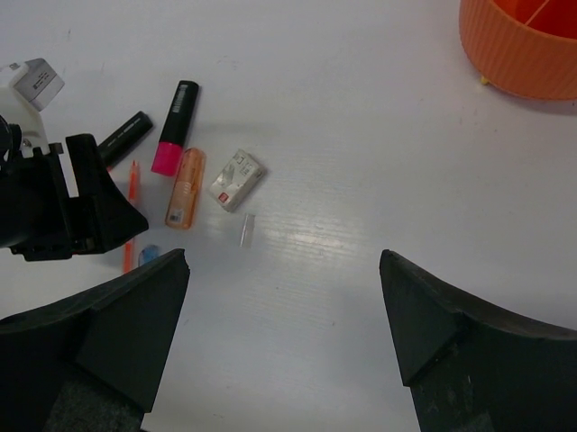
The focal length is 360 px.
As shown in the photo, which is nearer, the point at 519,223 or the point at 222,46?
the point at 519,223

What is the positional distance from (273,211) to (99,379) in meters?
0.257

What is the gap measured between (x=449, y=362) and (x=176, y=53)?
0.425 m

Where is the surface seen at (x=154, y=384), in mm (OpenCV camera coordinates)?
(-47, 57, 116)

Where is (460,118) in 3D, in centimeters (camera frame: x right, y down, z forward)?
(14.0, -8.1, 30.1)

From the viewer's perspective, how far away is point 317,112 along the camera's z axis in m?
0.340

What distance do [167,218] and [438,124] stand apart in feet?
0.886

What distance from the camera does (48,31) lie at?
1.547 ft

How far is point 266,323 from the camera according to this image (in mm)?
321

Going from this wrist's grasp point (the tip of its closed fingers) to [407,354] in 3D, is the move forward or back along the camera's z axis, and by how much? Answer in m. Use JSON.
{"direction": "back", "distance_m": 0.036}

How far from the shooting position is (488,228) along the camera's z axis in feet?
0.922

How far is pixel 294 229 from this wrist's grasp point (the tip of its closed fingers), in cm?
17.8

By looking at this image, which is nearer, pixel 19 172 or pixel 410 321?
pixel 410 321

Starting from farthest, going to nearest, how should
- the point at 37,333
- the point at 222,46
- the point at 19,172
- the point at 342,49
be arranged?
the point at 222,46 → the point at 342,49 → the point at 19,172 → the point at 37,333

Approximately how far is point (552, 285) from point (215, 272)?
0.924ft

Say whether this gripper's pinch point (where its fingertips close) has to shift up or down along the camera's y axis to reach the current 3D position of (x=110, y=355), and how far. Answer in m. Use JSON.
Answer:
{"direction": "down", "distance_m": 0.017}

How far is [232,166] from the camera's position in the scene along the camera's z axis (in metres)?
0.339

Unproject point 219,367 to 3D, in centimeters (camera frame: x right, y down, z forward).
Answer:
(-7.1, 14.3, 32.7)

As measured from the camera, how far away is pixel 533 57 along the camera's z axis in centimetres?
22.4

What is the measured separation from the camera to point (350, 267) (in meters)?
0.307

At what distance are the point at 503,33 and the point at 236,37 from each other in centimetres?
26.5

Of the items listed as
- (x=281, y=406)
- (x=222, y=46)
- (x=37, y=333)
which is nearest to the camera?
(x=37, y=333)

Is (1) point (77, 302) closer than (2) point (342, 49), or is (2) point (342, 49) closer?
(1) point (77, 302)

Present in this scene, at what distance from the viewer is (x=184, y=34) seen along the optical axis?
1.324ft

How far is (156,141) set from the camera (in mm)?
390

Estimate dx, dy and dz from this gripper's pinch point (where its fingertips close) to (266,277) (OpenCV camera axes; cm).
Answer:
(-2.2, 4.0, 17.9)

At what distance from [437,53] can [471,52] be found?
0.046 m
